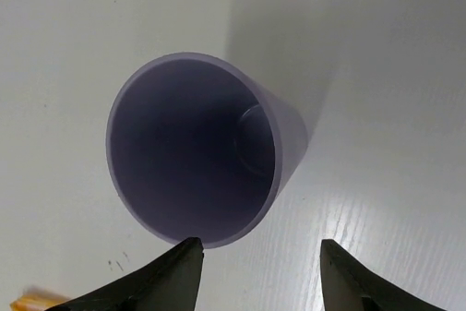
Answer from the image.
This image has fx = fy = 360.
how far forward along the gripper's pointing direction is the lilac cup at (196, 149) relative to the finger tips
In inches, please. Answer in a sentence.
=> The approach depth from the fingertips to the lilac cup at (196, 149) is about 3.9 inches.
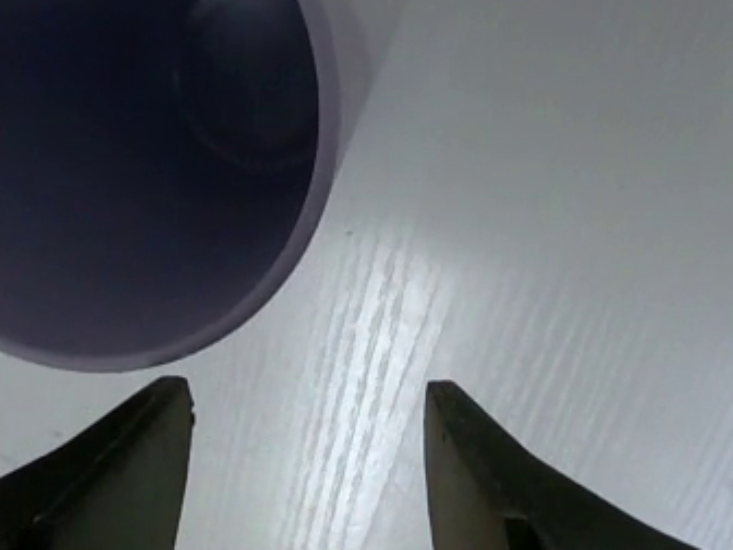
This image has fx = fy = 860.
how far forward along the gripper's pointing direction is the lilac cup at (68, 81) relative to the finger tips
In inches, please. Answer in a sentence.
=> The approach depth from the fingertips to the lilac cup at (68, 81) is about 3.5 inches.
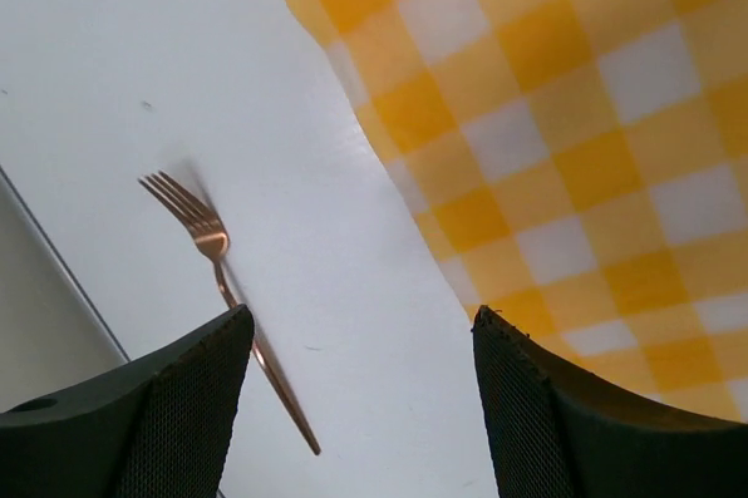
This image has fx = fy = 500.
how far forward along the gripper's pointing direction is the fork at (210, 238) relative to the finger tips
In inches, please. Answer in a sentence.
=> The approach depth from the fingertips to the fork at (210, 238) is about 4.4 inches.
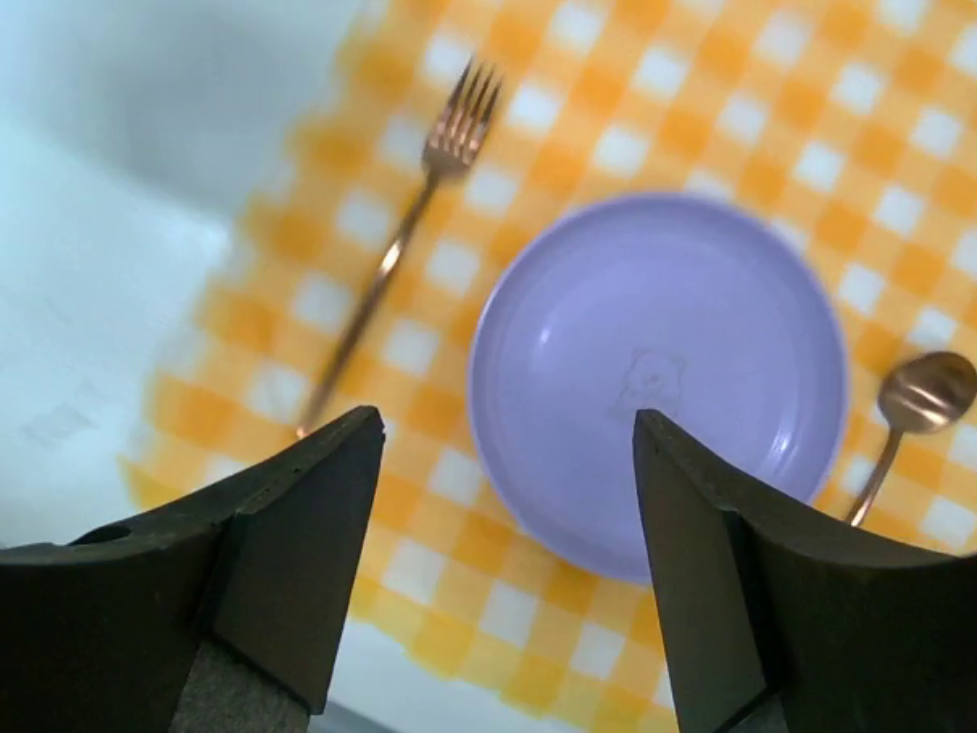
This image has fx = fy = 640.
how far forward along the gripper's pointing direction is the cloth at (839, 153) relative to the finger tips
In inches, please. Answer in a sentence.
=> The approach depth from the fingertips to the cloth at (839, 153) is about 8.8 inches.
